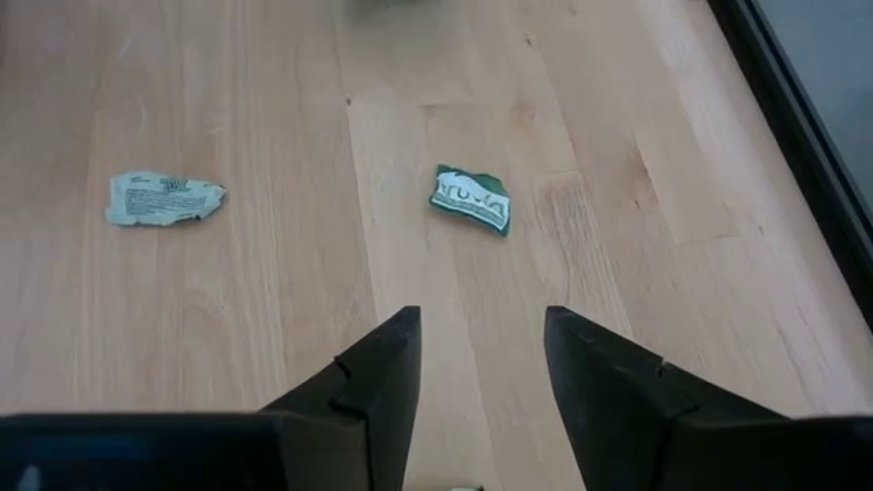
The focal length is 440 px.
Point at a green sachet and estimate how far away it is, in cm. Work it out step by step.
Position in the image: (472, 195)
Endpoints: (436, 179), (511, 211)
Size in pixels = sqrt((511 - 436)**2 + (211 - 179)**2) = 82 px
True size ~ 4.7 cm
Depth = focal length * true size / size in pixels = 440 * 4.7 / 82 = 25.2 cm
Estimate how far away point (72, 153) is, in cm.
23.3
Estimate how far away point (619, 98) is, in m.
0.308
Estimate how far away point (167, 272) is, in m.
0.221
